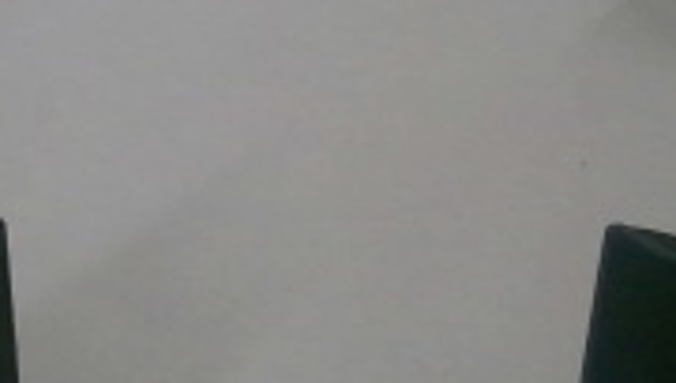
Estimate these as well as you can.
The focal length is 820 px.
- How far into the scene is pixel x=647, y=163, counting from the camera? Round it.
- 11 inches.
- Please identify which of pixel x=24, y=1 and pixel x=88, y=298 is nearest the camera.
- Pixel x=88, y=298.
- Would you say pixel x=223, y=80 lies more than 4 inches from where the camera is? Return a boolean.
- True
- Measure how far pixel x=95, y=298 and pixel x=245, y=58 are from each other. Round it.
- 3 inches.
- Depth reading at pixel x=223, y=260? Round it.
- 8 inches.
